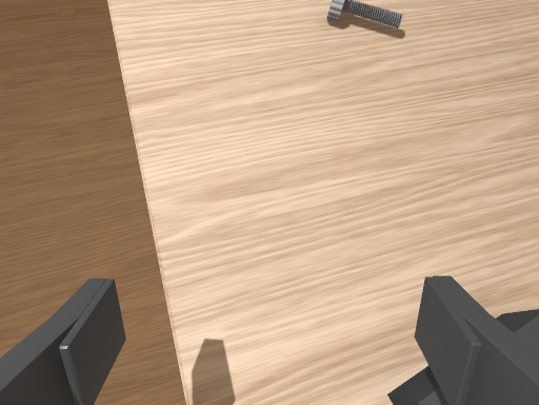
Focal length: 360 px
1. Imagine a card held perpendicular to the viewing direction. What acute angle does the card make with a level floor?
~23 deg
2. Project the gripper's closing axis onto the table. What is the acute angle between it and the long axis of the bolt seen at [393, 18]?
~16 deg
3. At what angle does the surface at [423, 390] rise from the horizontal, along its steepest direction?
~90 deg
